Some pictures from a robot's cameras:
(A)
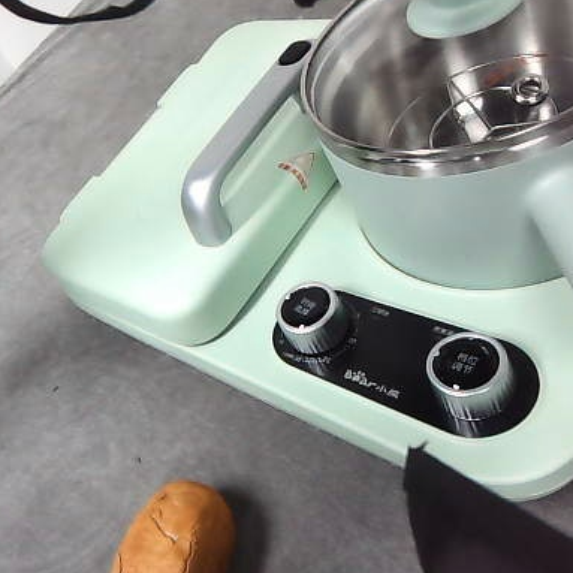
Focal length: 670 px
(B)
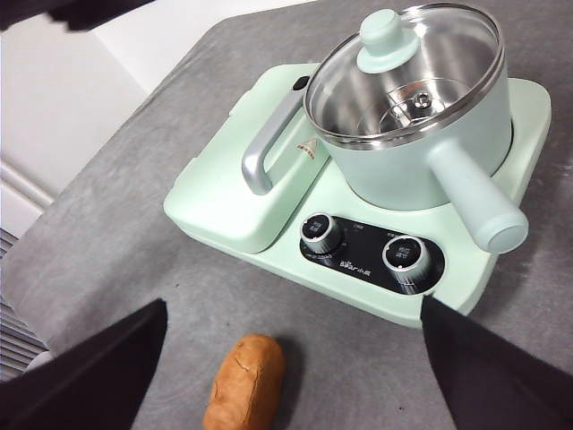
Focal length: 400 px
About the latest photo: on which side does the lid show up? right
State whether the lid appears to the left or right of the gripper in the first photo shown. right
